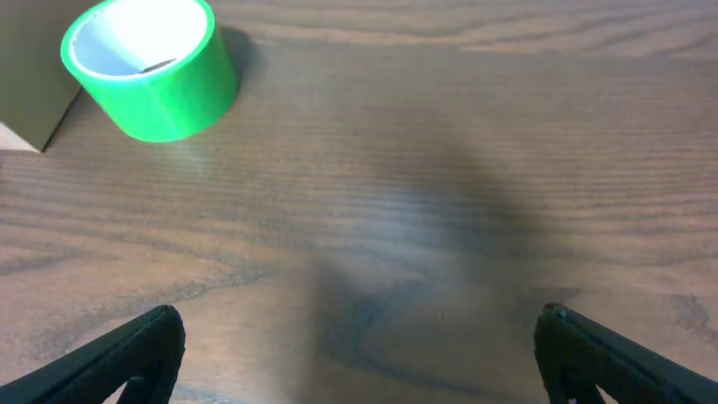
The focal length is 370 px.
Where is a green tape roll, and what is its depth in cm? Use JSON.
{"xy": [143, 52], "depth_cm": 25.8}
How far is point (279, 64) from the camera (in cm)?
26.8
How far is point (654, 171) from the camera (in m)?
0.219
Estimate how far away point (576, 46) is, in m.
0.274
